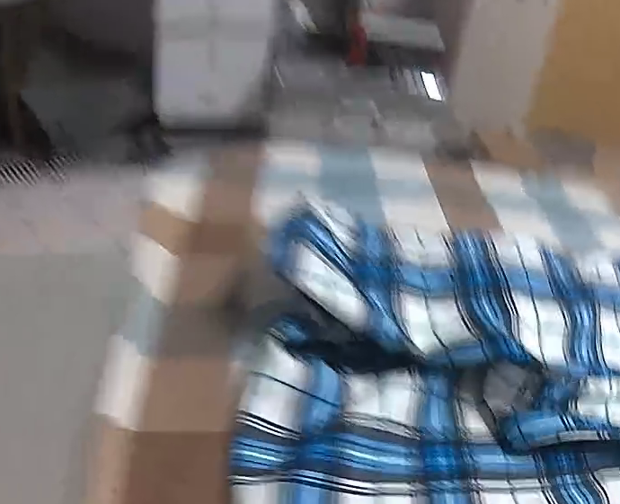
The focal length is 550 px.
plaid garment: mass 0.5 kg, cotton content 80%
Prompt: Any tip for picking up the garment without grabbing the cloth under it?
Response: pinch a raised fold, then lift

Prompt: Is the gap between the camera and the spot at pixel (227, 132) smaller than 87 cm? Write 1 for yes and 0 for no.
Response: 0

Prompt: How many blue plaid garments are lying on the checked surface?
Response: just one

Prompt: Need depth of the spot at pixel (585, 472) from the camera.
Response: 30.0 cm.

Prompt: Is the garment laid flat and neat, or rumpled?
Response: rumpled, with loose folds

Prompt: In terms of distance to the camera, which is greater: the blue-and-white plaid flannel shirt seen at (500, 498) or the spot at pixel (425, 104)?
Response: The spot at pixel (425, 104).

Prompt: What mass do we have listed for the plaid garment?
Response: The plaid garment is listed at 0.5 kg.

